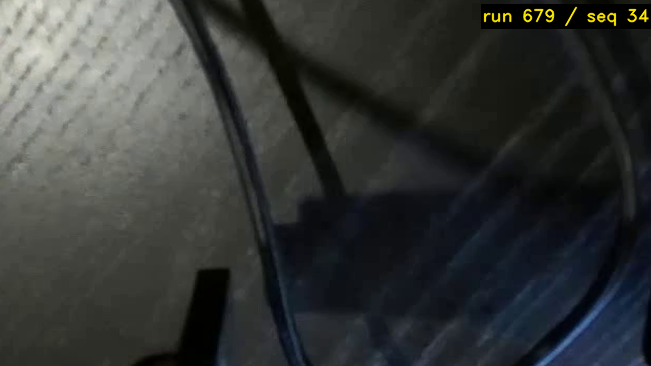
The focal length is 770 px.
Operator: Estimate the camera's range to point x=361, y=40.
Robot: 0.157 metres.
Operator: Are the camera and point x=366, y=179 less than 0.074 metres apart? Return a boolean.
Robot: False
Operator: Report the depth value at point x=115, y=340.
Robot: 0.184 metres.
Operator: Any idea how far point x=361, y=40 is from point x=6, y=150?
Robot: 0.083 metres.
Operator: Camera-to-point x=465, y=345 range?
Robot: 0.177 metres.
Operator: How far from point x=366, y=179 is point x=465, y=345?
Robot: 0.046 metres.
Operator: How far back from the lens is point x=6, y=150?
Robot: 0.171 metres.
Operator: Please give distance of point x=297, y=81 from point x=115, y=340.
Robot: 0.078 metres.
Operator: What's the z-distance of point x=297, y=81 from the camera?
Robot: 0.160 metres.
